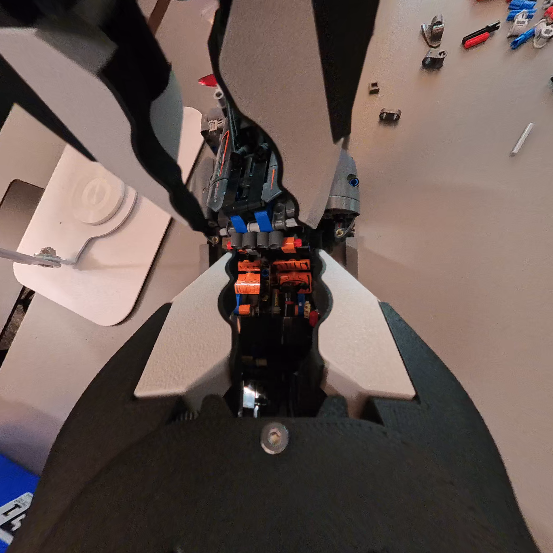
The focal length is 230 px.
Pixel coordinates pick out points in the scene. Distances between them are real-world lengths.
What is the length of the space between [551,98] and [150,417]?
29.4cm

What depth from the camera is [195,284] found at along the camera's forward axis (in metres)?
0.102

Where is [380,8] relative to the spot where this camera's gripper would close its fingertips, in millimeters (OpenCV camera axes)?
(92, -222, 54)

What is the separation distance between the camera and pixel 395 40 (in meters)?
0.197

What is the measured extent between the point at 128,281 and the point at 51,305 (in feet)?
0.315

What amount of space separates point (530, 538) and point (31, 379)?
1.120 feet

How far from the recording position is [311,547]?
0.120 feet

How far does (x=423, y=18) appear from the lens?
194 millimetres

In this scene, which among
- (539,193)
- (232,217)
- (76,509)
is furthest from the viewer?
(539,193)

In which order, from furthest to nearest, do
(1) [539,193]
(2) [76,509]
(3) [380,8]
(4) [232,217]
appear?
(3) [380,8]
(1) [539,193]
(4) [232,217]
(2) [76,509]

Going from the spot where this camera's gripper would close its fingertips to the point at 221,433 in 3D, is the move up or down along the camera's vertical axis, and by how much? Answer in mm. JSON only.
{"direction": "down", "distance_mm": 49}

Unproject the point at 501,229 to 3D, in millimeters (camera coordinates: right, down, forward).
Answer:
(152, -32, 157)

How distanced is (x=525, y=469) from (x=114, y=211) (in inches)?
14.09

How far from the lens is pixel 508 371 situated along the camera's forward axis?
0.144m

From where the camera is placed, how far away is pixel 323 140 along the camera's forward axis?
0.072 meters

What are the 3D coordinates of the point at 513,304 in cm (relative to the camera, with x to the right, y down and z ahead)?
(15.2, 1.8, 14.9)

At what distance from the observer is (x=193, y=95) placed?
23.7 cm

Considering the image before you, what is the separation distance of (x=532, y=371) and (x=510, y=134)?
161mm

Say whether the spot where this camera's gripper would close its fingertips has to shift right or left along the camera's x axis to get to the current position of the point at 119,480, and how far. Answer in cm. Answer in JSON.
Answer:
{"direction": "left", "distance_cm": 2.9}

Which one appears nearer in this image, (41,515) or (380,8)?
(41,515)

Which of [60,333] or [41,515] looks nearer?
[41,515]

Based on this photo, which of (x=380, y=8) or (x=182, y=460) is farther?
(x=380, y=8)

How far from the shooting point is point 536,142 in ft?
0.527

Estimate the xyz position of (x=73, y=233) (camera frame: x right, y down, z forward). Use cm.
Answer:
(-20.6, -4.4, 23.5)

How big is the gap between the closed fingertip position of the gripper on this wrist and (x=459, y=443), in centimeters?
12.0

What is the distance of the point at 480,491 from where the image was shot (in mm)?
45

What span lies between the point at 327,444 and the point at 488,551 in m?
0.027
